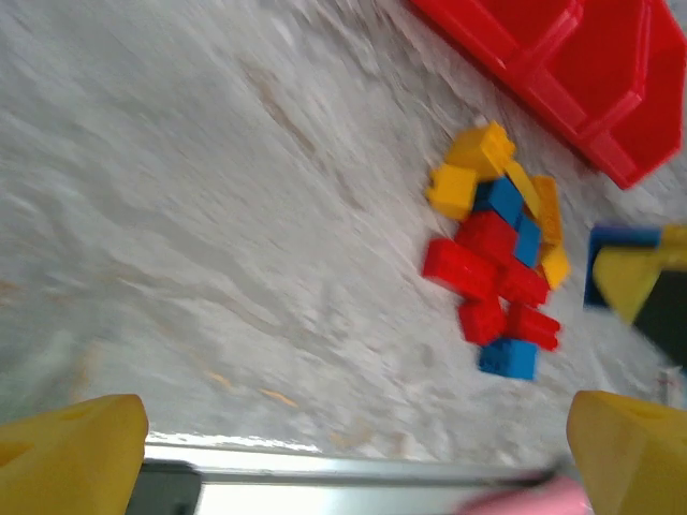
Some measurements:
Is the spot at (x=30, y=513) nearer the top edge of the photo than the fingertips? No.
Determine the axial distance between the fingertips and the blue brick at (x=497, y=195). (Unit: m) About 0.261 m.
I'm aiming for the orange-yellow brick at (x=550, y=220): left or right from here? Right.
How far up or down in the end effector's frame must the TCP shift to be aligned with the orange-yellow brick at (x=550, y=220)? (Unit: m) Down: 0.068 m.
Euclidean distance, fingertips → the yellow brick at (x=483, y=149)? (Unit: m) About 0.276 m.
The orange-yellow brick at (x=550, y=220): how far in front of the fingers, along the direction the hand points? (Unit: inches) About 12.2 in.
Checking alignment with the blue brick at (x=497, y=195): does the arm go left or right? Right.
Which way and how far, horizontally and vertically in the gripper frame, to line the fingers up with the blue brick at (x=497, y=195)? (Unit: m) Right: 0.116 m and down: 0.029 m.
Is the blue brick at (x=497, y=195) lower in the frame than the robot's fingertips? No.
